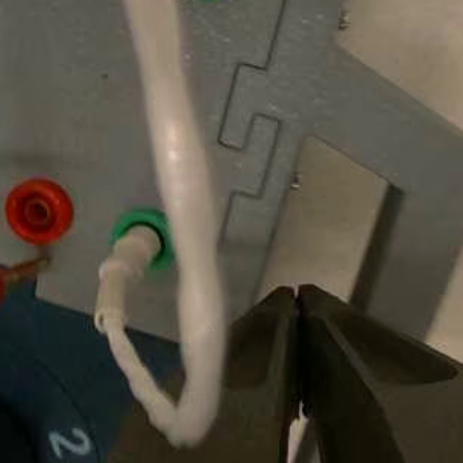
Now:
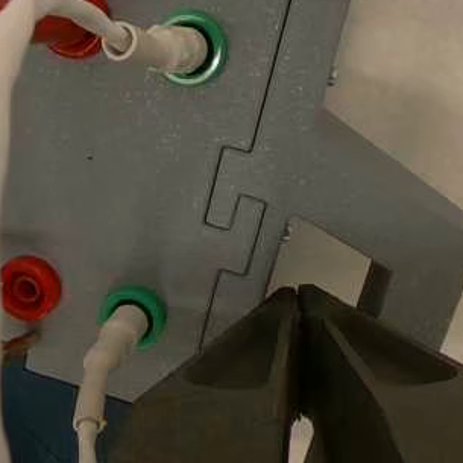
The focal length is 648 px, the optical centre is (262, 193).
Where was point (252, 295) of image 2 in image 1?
[266, 217]
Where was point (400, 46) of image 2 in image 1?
out of view
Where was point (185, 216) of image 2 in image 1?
[200, 136]
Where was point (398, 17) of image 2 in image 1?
out of view
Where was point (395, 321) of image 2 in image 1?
[409, 244]
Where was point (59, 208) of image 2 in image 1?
[73, 129]
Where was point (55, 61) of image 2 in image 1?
out of view
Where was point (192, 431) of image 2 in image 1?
on the gripper
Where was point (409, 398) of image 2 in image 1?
on the gripper
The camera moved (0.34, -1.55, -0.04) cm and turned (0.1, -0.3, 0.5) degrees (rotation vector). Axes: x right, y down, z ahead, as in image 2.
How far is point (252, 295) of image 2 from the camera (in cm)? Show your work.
Same point in image 1: (266, 217)
Lens distortion: small
With the camera's turn undone = (266, 217) rotated by (-0.1, 0.3, -0.5) degrees = (270, 218)
Parallax in y = 218 - 295 = -77 px
Pixels from centre = 218 - 193 = 25 px
Depth = (focal length × move down - pixels from centre × move ahead) / parallax = (648 × (-1.55) - 25 × (-0.04)) / (-77) = (-1004.4 - (-1)) / (-77) = -1003.4 / (-77) = 13.0 cm
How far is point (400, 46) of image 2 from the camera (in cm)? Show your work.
Same point in image 1: out of view, so can't triangulate
Depth by eye ≈ 19.7 cm
